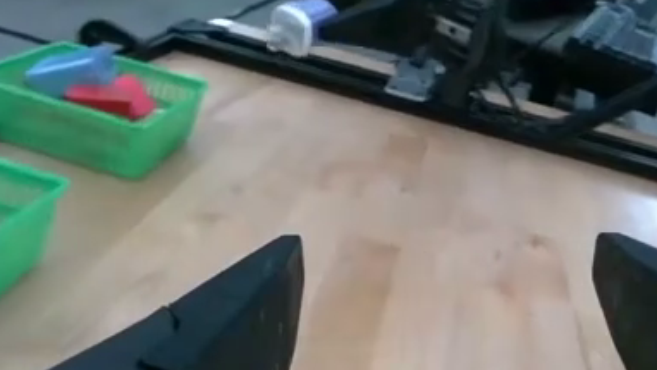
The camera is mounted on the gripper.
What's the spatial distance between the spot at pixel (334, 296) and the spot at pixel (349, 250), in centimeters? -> 5.4
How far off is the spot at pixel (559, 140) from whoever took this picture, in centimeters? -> 65.1
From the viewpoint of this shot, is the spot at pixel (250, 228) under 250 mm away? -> nope
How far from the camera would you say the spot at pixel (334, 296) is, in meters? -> 0.383
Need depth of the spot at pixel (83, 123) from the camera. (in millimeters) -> 438
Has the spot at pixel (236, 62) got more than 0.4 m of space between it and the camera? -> yep
